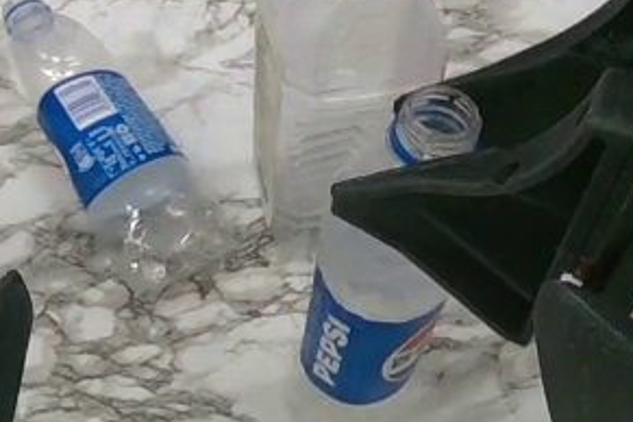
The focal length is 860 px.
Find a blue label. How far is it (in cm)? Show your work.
Pixel: (103, 131)
Endpoints: (60, 151), (144, 104)
Size in the image = sqrt((144 - 60)^2 + (151 - 104)^2) = 96 px
Real size ≈ 5.6 cm
Distance from the camera = focal length * real size / size in the image = 860 * 5.6 / 96 = 50.2 cm
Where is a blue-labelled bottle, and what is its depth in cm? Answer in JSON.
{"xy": [155, 225], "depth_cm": 52.3}
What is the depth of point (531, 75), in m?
0.284
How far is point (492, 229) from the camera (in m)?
0.254
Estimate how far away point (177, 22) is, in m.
0.618
